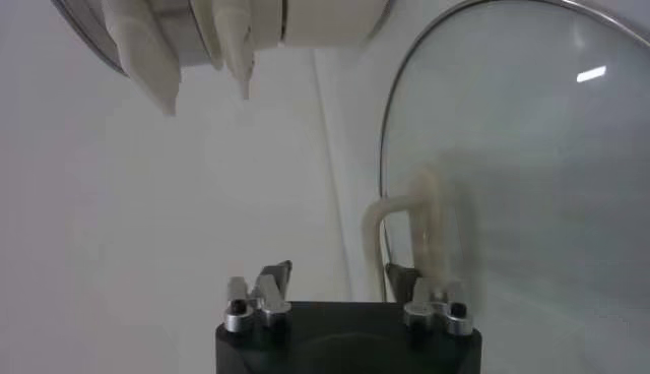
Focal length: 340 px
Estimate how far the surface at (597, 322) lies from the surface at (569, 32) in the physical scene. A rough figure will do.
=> Straight-line distance, the surface at (569, 32) to the surface at (597, 322): 0.13 m.
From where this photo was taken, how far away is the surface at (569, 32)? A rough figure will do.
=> The picture puts the surface at (569, 32) at a depth of 0.14 m.
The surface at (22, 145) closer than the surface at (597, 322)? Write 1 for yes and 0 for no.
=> 0
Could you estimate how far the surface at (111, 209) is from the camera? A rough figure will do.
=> The picture puts the surface at (111, 209) at a depth of 0.55 m.
